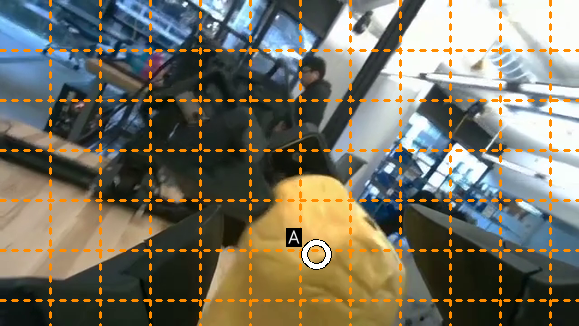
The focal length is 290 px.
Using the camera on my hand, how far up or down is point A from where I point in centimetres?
down 1.3
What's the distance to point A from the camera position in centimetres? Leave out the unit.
10.9
